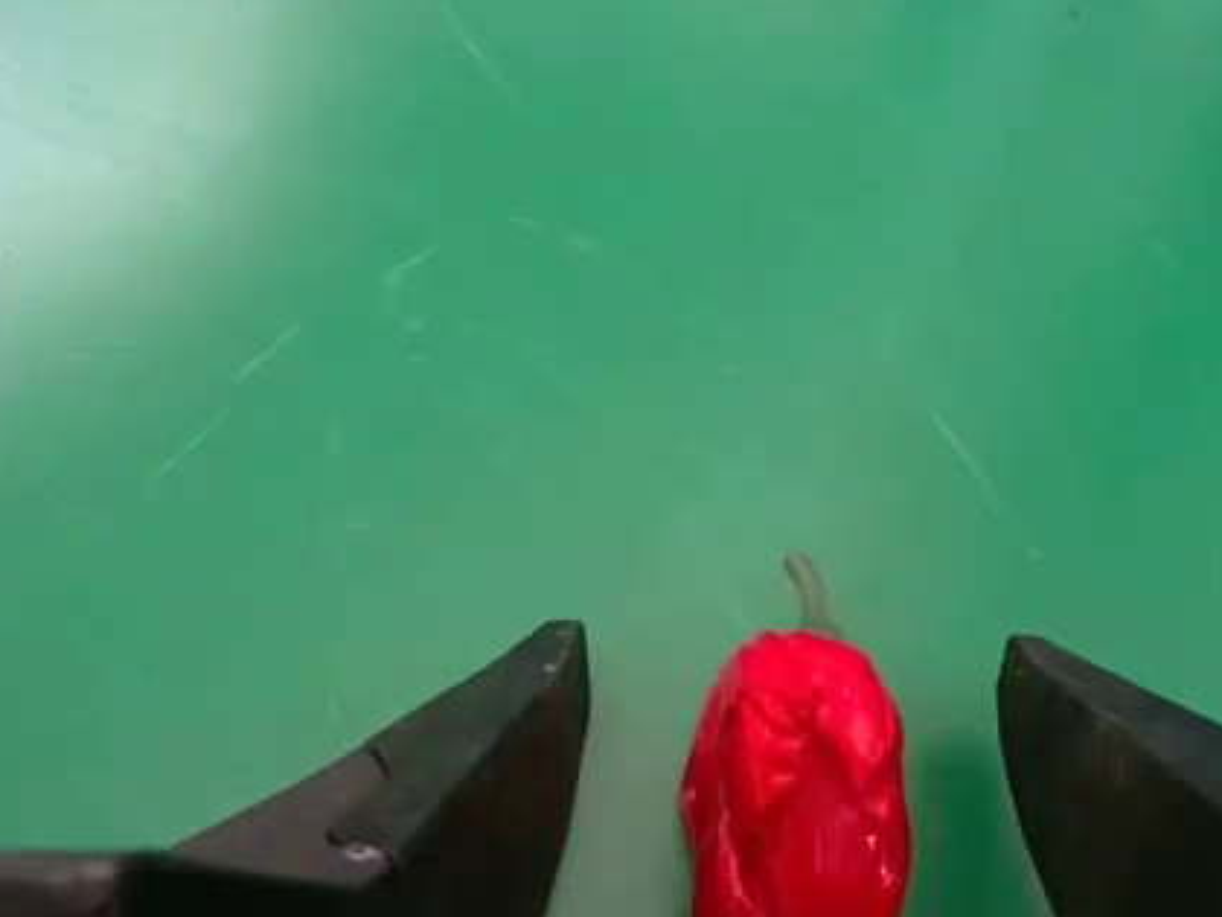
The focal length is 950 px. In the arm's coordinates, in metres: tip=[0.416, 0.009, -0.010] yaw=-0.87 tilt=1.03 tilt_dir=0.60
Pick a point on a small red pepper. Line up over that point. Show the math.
Small red pepper: pixel (795, 819)
Going straight down, the gripper lands at: (767, 687)
Gap right in the image: about -0.002 m
Gap up in the image: about -0.021 m
Image right, in the arm's axes = (cos(yaw), sin(yaw)) = (cos(-0.87), sin(-0.87)) = (0.645, -0.764)
Image up, in the arm's axes = (-sin(yaw), cos(yaw)) = (0.764, 0.645)
Move = gap right * image right + gap up * image up = -0.002 * (0.645, -0.764) + (-0.021) * (0.764, 0.645) = (-0.017, -0.012) m
Target = tip + move = (0.416, 0.009) + (-0.017, -0.012) = (0.399, -0.003) m
Length of the move = sqrt((-0.017)^2 + (-0.012)^2) = 0.021 m
Lined up before the move (within 0.02 m)? 0.021 >= 0.02, so no
